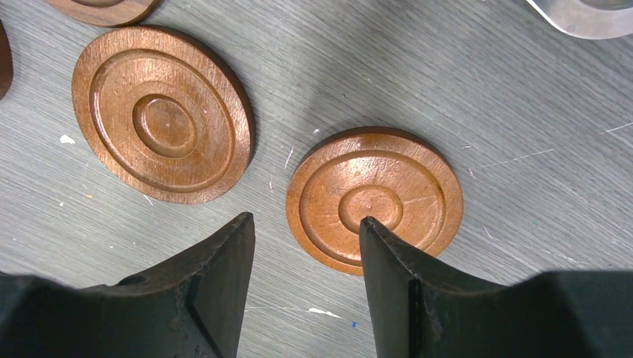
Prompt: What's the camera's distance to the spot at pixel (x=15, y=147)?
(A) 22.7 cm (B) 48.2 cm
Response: (A) 22.7 cm

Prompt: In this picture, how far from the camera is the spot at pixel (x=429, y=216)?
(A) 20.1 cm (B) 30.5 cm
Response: (A) 20.1 cm

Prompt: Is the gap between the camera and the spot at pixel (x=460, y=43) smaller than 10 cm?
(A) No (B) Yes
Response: (A) No

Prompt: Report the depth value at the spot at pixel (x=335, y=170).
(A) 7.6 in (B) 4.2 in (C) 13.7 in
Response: (A) 7.6 in

